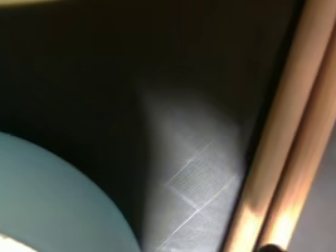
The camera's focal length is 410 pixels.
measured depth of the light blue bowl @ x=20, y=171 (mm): 86
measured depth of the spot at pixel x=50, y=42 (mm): 96
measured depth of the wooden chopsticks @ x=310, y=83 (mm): 98
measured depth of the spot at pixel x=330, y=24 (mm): 93
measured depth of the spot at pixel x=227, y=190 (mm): 113
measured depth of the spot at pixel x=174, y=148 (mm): 108
